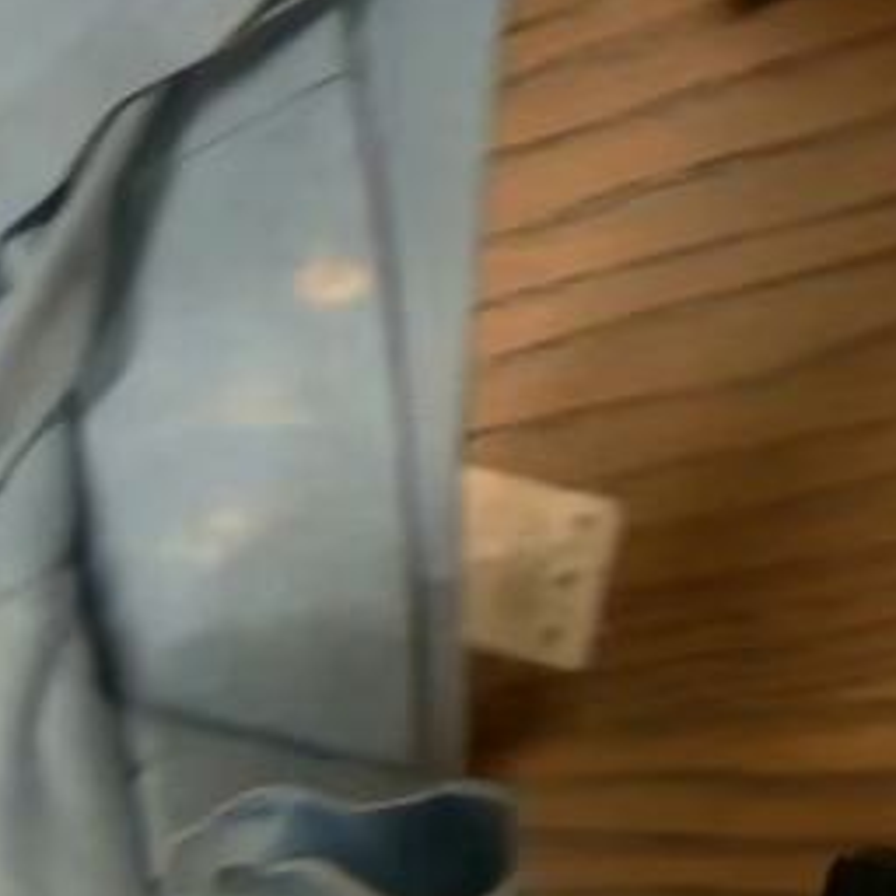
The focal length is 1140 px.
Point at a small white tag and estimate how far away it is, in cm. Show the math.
Pixel: (540, 526)
Opposite edges: (507, 652), (546, 485)
Apparent size = sqrt((546 - 507)^2 + (652 - 485)^2) = 171 px
Actual size ≈ 2.6 cm
Depth = focal length * actual size / apparent size = 1140 * 2.6 / 171 = 17.3 cm
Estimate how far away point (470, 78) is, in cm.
16.5
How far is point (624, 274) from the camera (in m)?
0.164
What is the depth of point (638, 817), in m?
0.168
